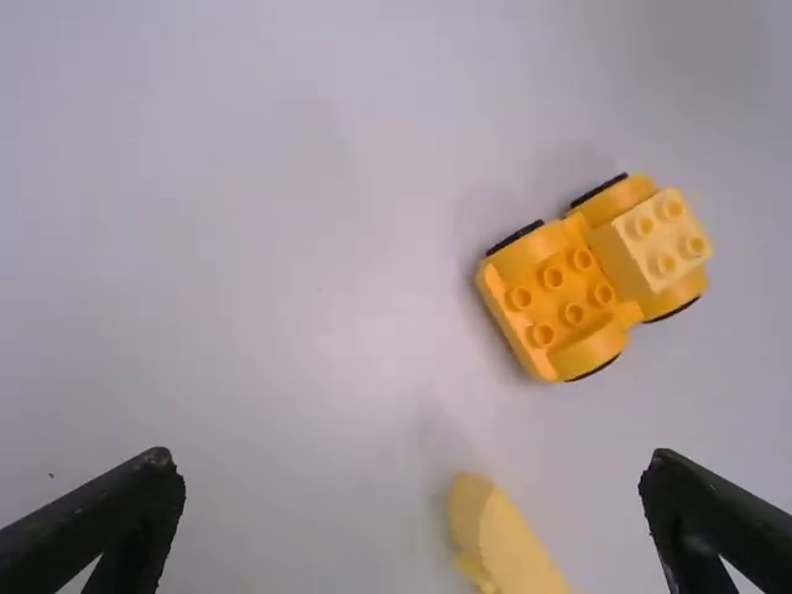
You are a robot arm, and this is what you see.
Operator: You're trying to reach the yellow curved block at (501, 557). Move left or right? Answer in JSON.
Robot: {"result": "right"}
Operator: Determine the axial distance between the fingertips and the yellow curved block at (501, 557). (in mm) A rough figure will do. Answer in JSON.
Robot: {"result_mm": 37}
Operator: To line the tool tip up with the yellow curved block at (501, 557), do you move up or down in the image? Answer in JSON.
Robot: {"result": "down"}
